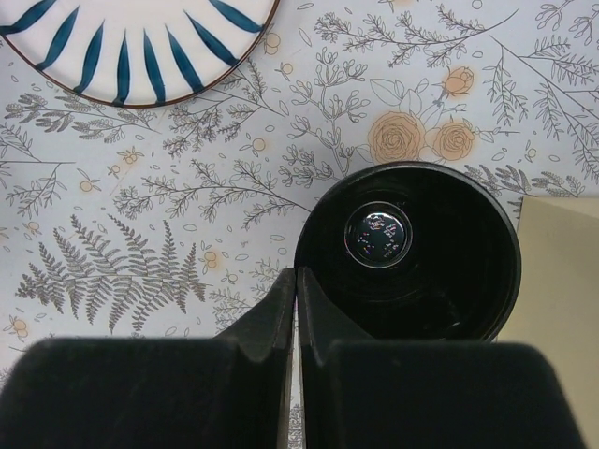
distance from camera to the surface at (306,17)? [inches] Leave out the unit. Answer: 9.5
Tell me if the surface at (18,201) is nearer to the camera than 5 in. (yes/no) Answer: no
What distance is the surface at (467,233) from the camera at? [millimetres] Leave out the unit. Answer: 170
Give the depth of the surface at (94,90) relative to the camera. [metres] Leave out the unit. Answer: 0.245
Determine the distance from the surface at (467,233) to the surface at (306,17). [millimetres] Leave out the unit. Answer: 174
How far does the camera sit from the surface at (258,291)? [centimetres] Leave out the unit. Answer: 29.2
